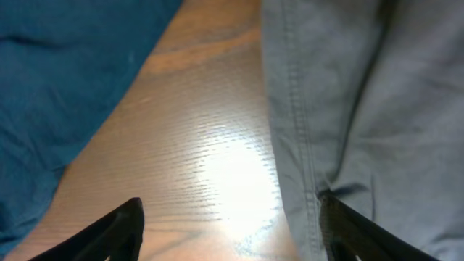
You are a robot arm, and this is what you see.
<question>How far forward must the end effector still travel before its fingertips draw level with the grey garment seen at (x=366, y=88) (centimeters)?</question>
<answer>About 11.1 cm</answer>
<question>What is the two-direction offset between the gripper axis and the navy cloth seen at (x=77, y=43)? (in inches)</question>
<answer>5.6 in to the left / 2.1 in up</answer>
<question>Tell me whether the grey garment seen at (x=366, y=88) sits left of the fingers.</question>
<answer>No</answer>
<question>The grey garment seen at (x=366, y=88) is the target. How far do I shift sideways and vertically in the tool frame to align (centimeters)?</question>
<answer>10.8 cm to the right / 2.4 cm up</answer>
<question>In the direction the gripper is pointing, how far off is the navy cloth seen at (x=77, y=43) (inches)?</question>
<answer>About 6.3 in</answer>
